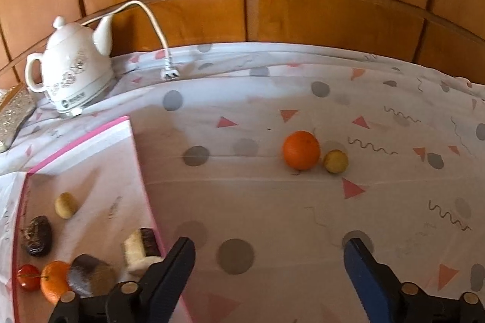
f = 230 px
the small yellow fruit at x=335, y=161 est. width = 2.5cm
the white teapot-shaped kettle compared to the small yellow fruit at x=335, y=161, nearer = The small yellow fruit
